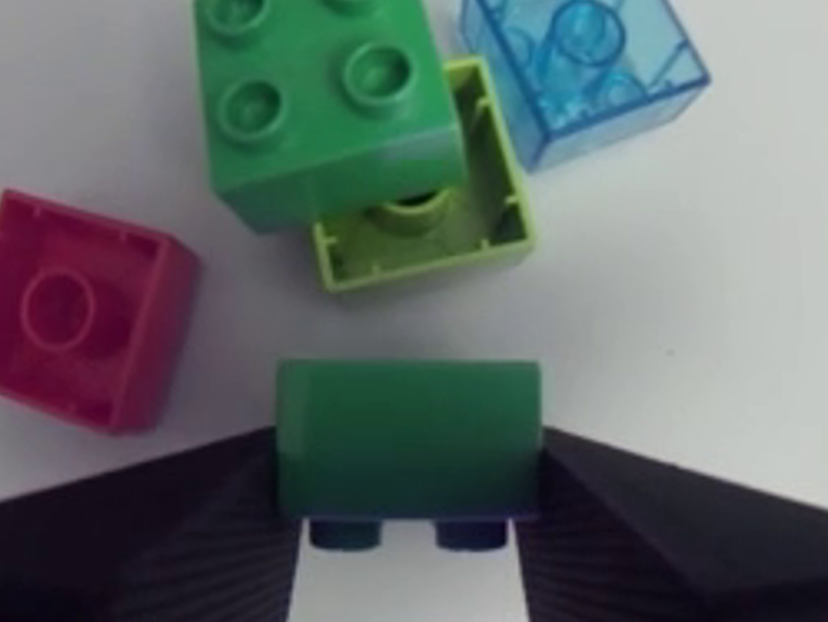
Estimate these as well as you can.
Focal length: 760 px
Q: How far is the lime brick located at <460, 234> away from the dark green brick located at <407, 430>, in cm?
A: about 3.3 cm
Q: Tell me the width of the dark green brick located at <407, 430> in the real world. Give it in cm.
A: about 2.1 cm
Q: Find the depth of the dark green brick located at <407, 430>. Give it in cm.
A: about 9.5 cm
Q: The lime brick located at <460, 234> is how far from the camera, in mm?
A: about 115 mm
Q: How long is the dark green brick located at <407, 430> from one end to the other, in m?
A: about 0.034 m
